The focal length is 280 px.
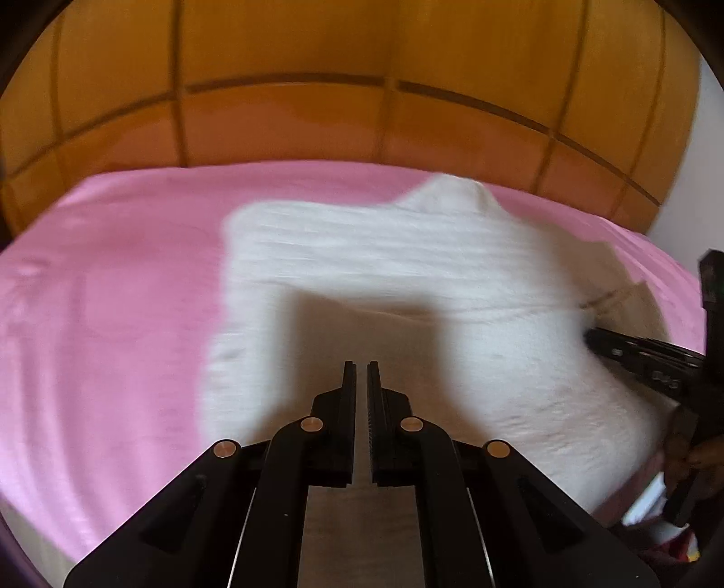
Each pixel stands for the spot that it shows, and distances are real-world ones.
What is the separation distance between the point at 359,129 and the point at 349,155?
0.170ft

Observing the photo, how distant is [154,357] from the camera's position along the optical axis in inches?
5.26

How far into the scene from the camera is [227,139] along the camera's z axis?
37.5cm

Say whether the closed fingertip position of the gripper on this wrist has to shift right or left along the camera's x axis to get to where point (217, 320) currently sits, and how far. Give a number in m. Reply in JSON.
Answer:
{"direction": "left", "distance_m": 0.090}

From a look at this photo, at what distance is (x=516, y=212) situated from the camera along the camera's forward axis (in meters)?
0.38

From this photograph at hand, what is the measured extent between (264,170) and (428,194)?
9.59 inches

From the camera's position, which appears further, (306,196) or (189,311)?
(306,196)

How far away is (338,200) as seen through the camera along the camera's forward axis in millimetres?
310

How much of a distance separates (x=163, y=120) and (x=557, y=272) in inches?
23.66

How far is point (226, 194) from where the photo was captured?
0.29m

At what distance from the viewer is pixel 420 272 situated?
18.7cm

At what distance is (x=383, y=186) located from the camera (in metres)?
0.36

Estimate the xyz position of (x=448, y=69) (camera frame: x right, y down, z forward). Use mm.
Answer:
(146, -387, 327)

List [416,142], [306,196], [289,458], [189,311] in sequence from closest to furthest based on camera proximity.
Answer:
[289,458], [189,311], [306,196], [416,142]

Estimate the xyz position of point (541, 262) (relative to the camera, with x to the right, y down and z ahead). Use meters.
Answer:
(0.157, -0.033, 0.203)

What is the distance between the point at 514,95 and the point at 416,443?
57.8cm

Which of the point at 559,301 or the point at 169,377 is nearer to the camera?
the point at 169,377

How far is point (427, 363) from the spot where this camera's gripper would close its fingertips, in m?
0.04

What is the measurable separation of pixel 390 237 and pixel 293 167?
0.860 feet

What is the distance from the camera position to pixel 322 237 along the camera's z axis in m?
0.20

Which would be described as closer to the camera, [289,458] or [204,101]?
[289,458]

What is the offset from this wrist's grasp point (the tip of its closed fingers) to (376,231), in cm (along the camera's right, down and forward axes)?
(1.2, -8.8, 7.8)

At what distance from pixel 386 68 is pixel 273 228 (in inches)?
14.16

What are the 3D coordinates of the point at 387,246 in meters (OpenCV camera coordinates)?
(0.020, -0.040, 0.201)

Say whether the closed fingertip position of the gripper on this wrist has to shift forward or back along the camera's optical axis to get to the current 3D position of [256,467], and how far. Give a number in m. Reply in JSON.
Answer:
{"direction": "back", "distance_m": 0.067}

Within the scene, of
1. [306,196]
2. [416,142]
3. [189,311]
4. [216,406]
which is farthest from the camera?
[416,142]

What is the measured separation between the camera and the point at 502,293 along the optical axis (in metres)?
0.18
